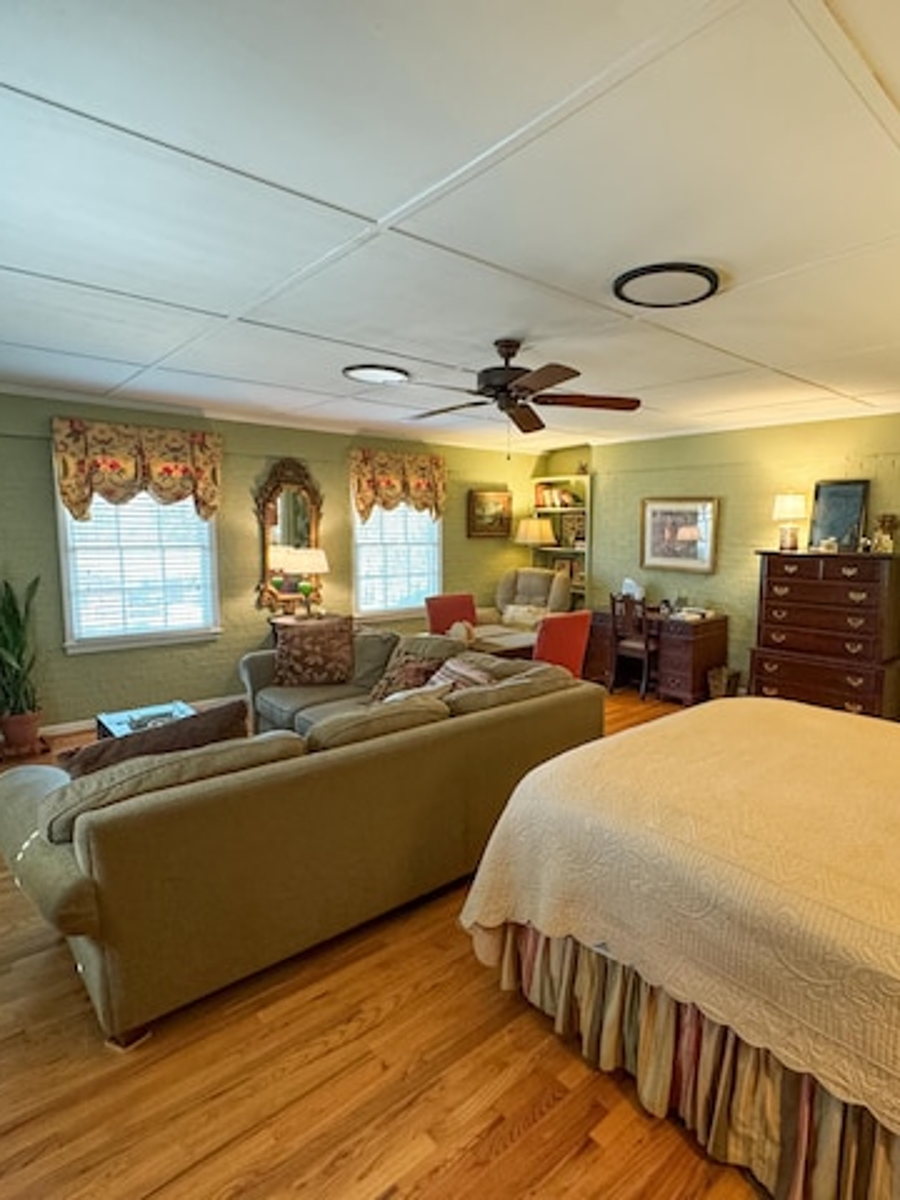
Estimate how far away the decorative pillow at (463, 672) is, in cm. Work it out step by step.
Opposite edges: (426, 684), (491, 672)
Actual size: about 34.8 cm
Size in pixels = sqrt((491 - 426)^2 + (684 - 672)^2) = 66 px
Focal length: about 630 px
Depth = focal length * actual size / size in pixels = 630 * 34.8 / 66 = 332.2 cm
